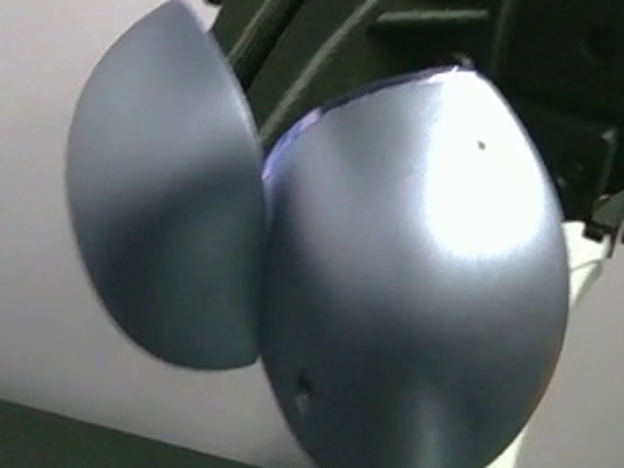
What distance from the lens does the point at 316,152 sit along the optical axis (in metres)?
0.085

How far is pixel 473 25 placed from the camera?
0.158 m

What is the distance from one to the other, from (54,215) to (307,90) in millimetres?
714

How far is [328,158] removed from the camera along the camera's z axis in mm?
84

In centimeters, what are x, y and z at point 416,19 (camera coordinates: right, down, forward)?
(1.8, -3.7, 14.9)

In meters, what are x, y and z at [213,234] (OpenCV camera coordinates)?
(-0.010, 0.000, 0.088)

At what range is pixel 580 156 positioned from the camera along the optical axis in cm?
16.6

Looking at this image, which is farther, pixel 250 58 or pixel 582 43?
pixel 582 43

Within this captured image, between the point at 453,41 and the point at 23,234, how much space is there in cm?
71.7

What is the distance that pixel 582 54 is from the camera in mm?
165

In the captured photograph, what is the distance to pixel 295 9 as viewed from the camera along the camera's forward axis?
143 millimetres

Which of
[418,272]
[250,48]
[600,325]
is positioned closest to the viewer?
[418,272]

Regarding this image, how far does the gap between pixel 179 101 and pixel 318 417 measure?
0.036 m

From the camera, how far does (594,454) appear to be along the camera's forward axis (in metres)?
0.823

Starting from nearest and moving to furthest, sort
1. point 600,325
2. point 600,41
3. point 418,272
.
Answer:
1. point 418,272
2. point 600,41
3. point 600,325

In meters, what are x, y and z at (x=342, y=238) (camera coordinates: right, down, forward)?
(0.003, 0.000, 0.084)

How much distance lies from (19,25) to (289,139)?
73.9 cm

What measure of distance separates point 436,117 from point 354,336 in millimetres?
22

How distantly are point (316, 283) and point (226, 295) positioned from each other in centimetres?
1.2

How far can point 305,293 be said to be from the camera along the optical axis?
8.7cm

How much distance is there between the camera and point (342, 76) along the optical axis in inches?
5.42
